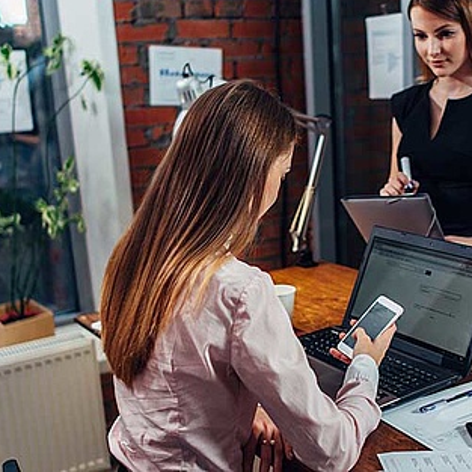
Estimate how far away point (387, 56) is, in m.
2.850
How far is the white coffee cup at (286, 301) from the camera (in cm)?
163.4
